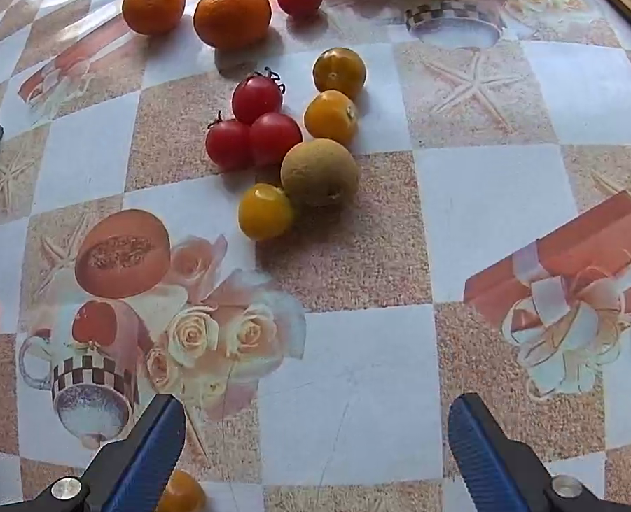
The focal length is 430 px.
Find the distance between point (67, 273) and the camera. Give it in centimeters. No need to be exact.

18

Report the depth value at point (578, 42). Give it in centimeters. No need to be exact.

17

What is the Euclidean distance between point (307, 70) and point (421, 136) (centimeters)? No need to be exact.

6

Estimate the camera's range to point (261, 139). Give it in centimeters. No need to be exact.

16

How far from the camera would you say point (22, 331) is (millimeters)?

178

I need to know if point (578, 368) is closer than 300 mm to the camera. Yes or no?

yes

